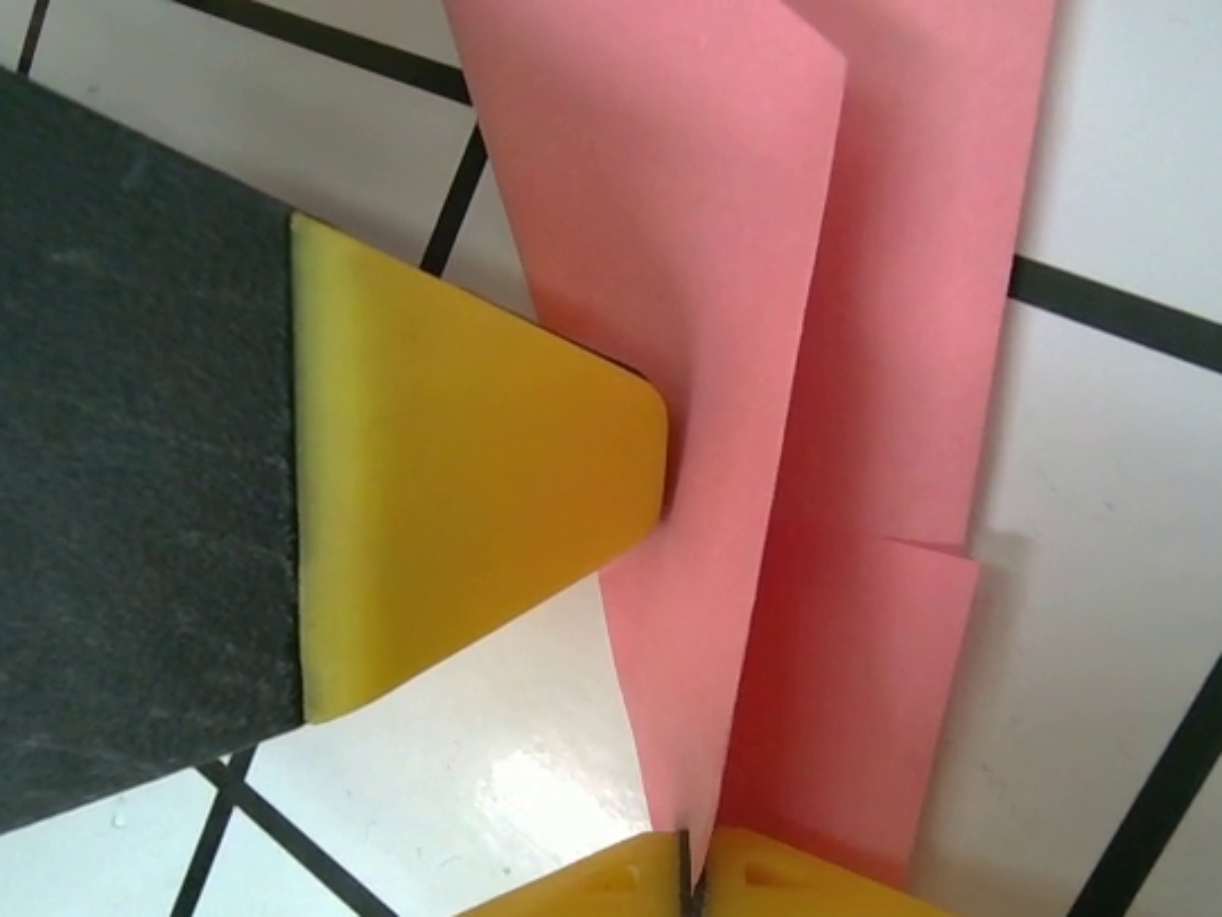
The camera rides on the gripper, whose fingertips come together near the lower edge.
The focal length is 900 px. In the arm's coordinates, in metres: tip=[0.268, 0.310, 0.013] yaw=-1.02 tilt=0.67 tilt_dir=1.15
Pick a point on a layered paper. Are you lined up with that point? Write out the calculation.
Layered paper: at (877, 455)
Spot straight below the gripper: (708, 871)
Offset right in the image ~ 0.021 m
Offset up in the image ~ 0.042 m
Image right, in the arm's axes = (cos(yaw), sin(yaw)) = (cos(-1.02), sin(-1.02)) = (0.523, -0.852)
Image up, in the arm's axes = (-sin(yaw), cos(yaw)) = (0.852, 0.523)
Move = offset right * image right + offset up * image up = 0.021 * (0.523, -0.852) + 0.042 * (0.852, 0.523) = (0.047, 0.004) m
Target = tip + move = (0.268, 0.310) + (0.047, 0.004) = (0.315, 0.314) m
Length of the move = sqrt(0.047**2 + 0.004**2) = 0.047 m
Lined up (within 0.02 m)? 0.047 >= 0.02, so no
